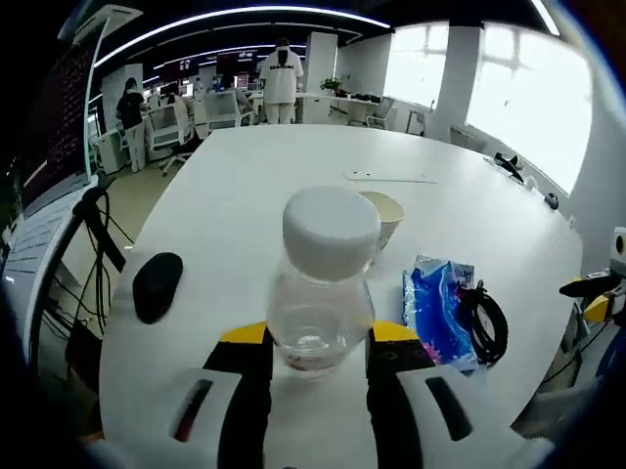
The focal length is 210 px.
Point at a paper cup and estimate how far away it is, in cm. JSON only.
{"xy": [389, 210], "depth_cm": 24.8}
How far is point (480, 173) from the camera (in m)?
0.73
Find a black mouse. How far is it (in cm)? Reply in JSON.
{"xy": [155, 282], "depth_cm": 19.0}
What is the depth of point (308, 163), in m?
0.52
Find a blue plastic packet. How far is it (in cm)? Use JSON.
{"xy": [435, 278], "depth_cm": 21.9}
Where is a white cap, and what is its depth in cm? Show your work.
Pixel: (331, 225)
Edges: (283, 234), (379, 234)
Span in the image = 379 - 283 = 96 px
True span ~ 2.8 cm
Distance from the camera = focal length * true span / span in the image = 210 * 2.8 / 96 = 6.1 cm
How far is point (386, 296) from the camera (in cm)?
24.1
